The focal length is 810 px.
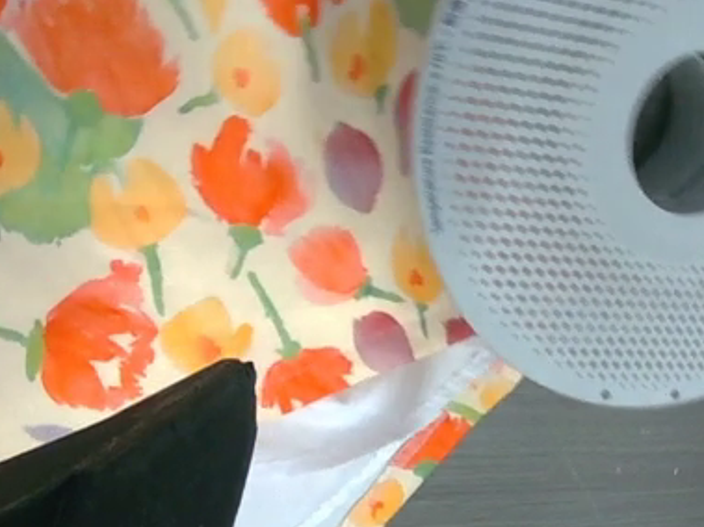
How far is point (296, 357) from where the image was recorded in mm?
299

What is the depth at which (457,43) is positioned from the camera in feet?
0.745

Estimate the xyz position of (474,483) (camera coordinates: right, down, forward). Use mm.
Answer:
(55, 99, 355)

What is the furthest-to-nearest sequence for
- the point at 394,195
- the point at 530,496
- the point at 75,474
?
the point at 530,496, the point at 394,195, the point at 75,474

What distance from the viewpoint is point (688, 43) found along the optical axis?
241mm

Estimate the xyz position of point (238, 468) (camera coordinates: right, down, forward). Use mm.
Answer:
(-19, 35, 143)

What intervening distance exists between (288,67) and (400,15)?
4.1cm

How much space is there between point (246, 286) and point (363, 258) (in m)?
0.042

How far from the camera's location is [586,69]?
236mm

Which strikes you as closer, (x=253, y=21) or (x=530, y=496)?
(x=253, y=21)

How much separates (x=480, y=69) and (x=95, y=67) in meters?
0.115

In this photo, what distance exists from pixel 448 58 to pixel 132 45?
0.320 ft

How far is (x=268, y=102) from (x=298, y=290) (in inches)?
2.57

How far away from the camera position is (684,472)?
0.379 m

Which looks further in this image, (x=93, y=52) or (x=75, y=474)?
(x=93, y=52)

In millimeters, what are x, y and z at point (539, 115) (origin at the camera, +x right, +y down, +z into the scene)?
(57, -45, 238)

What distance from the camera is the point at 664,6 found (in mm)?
234

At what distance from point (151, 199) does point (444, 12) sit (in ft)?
0.374

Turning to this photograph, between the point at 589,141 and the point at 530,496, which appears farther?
the point at 530,496

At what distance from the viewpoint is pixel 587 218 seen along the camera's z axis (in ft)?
0.825

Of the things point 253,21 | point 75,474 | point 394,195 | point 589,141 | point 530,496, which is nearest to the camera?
point 75,474

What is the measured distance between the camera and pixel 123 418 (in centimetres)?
11.7

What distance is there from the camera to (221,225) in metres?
0.284
